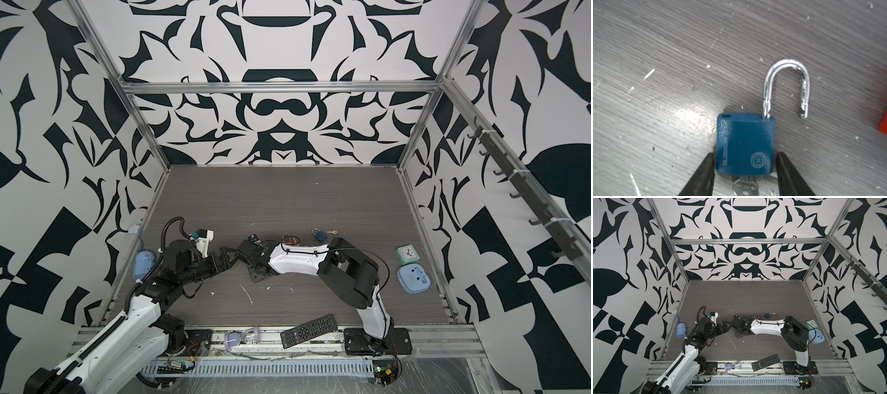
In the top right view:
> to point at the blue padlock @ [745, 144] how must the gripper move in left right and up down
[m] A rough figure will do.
Slide 0.00 meters to the right and 0.02 meters up.
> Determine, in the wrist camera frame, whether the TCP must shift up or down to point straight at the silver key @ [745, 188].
I'd say down.
